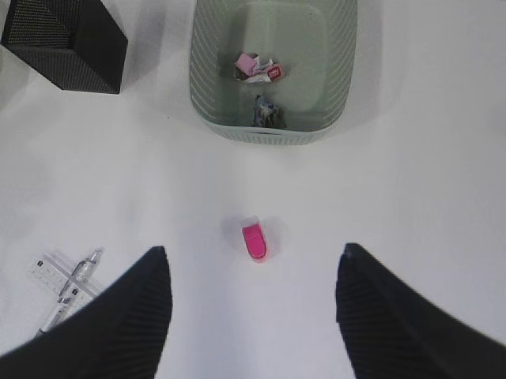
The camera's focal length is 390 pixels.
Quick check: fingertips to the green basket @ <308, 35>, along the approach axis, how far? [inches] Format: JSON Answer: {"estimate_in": 15.4}
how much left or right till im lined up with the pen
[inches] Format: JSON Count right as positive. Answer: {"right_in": -6.9}
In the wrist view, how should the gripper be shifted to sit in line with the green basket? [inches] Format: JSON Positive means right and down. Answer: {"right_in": 3.0, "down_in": -1.2}
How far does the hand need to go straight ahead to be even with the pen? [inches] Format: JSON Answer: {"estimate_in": 9.5}
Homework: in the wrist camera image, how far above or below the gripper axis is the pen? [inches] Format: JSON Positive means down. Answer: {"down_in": 7.7}
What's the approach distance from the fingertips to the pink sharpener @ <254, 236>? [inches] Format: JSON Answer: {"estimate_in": 9.1}
